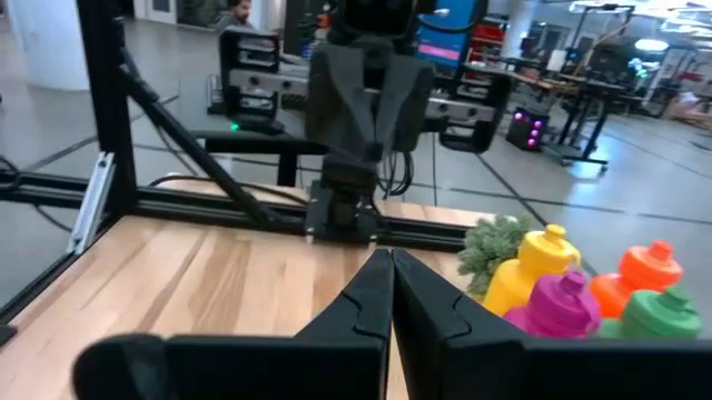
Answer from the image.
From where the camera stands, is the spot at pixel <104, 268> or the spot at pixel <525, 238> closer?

the spot at pixel <525, 238>

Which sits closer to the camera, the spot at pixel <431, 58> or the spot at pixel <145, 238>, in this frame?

the spot at pixel <145, 238>

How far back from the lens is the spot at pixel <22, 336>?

37.3 cm

